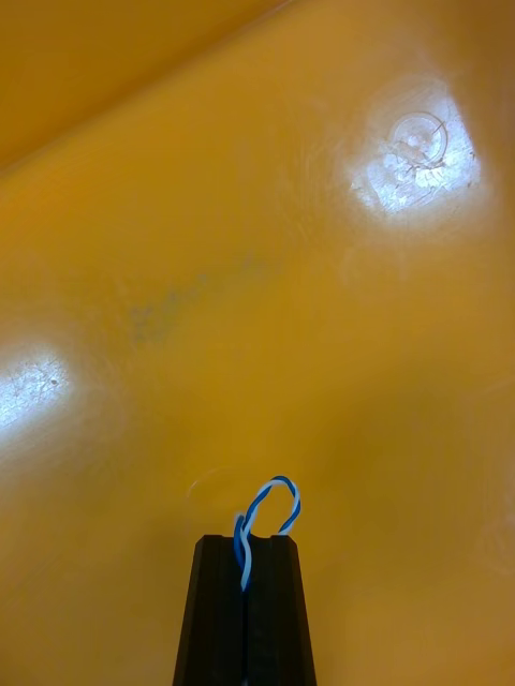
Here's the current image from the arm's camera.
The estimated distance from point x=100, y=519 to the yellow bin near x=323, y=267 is 114 millimetres.
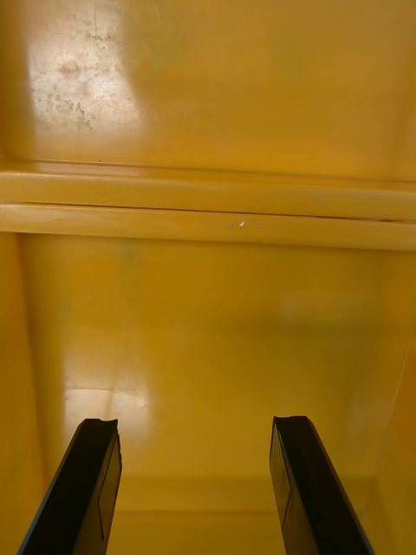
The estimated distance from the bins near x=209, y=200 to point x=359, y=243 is 83 millimetres.
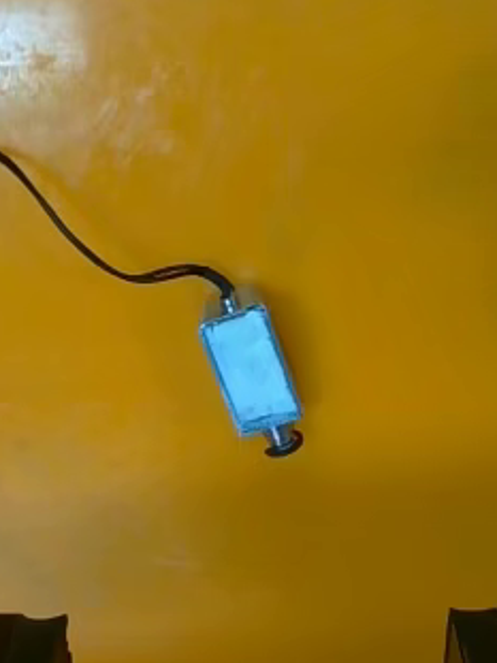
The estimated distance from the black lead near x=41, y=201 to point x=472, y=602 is 105 millimetres.
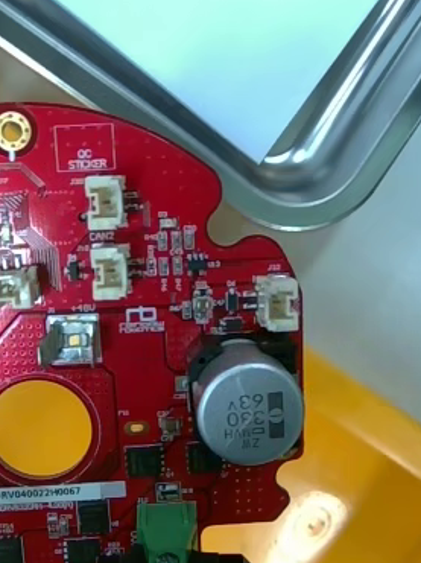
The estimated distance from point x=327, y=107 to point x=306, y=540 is 196 millimetres.
